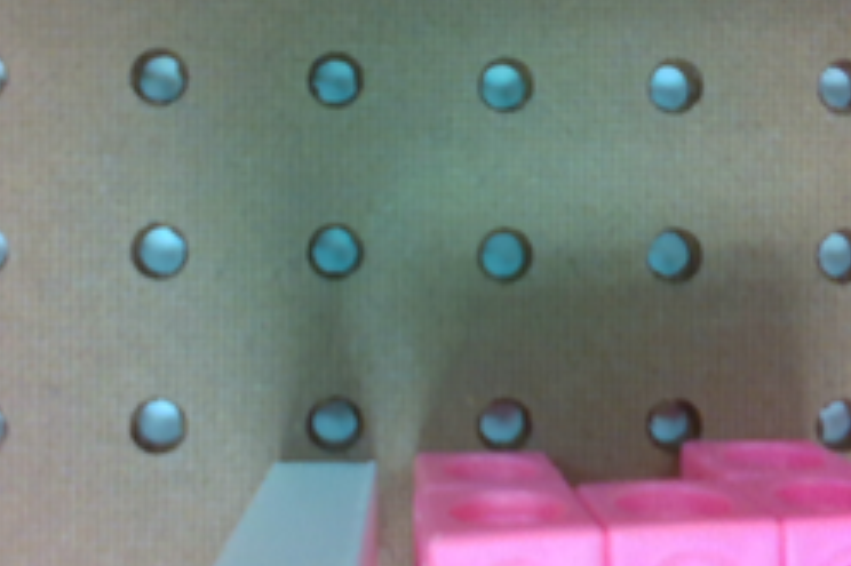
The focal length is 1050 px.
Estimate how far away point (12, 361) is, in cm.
15.2
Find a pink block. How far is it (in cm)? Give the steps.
Location: (694, 553)
Opposite edges: (609, 555), (780, 555)
Apparent size = 780 - 609 = 171 px
Real size ≈ 1.9 cm
Distance = focal length · real size / apparent size = 1050 · 1.9 / 171 = 11.7 cm
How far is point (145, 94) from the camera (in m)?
0.15
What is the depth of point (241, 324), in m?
0.15
